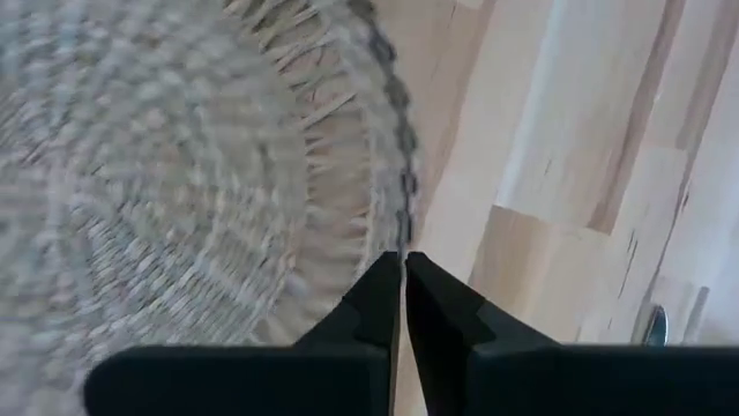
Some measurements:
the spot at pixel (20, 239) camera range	19.5 cm
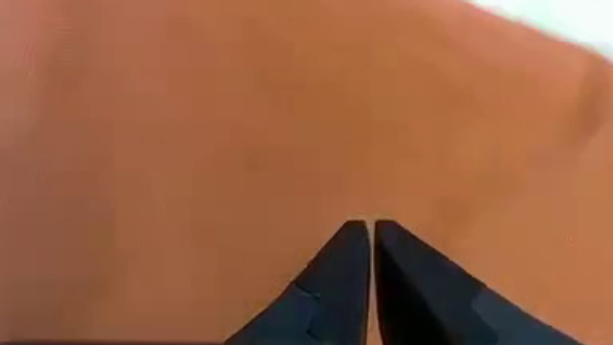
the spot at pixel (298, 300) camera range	6.9 cm
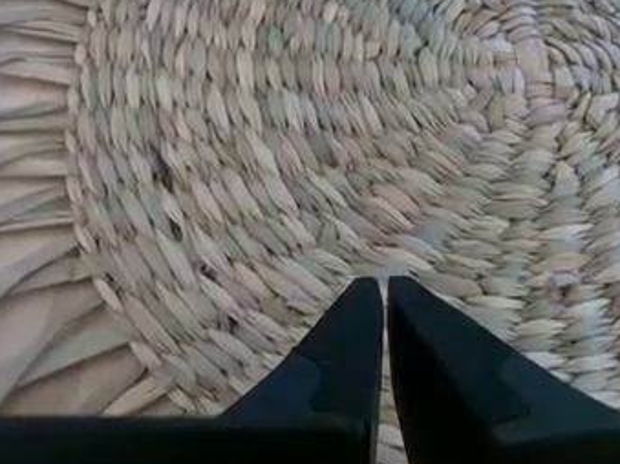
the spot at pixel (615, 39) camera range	17.9 cm
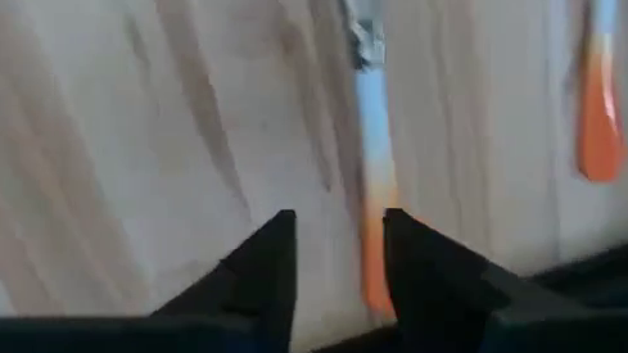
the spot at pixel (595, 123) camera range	18.0 cm
